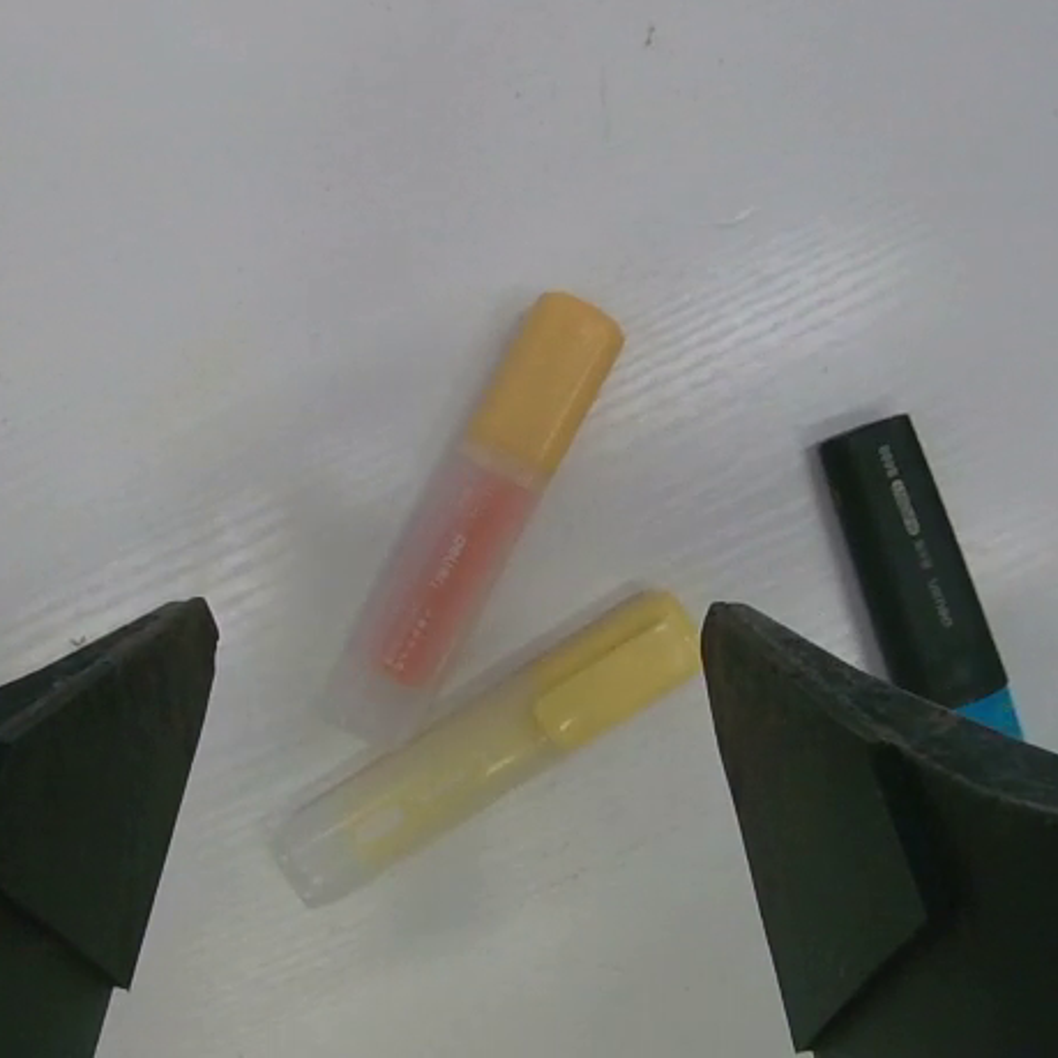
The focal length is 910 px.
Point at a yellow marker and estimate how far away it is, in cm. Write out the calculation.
Pixel: (632, 655)
Edge pixels: (286, 874), (687, 621)
Apparent span = √((687 − 286)² + (874 − 621)²) = 474 px
Physical span ≈ 11.9 cm
Depth = focal length × physical span / apparent span = 910 × 11.9 / 474 = 22.8 cm
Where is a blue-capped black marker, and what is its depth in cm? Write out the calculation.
Pixel: (930, 621)
Edge pixels: (869, 607), (969, 571)
Apparent span = √((969 − 869)² + (607 − 571)²) = 106 px
Physical span ≈ 2.5 cm
Depth = focal length × physical span / apparent span = 910 × 2.5 / 106 = 21.5 cm
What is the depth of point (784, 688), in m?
0.109
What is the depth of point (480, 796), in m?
0.220
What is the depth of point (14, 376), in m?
0.220
